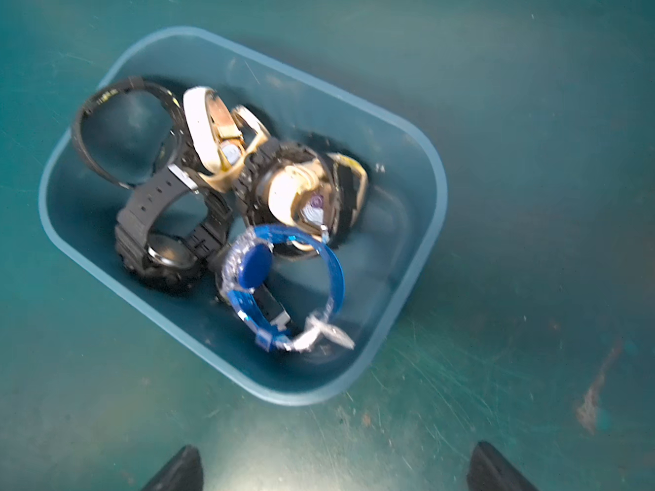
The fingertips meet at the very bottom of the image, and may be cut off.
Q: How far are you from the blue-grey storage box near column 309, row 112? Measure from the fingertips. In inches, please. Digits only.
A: 8.6
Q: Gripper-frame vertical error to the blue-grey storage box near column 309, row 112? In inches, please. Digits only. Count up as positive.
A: 3.4
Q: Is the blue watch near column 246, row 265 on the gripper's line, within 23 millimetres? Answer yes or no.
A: No.
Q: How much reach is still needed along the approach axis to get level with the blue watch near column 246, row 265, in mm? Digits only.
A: 128
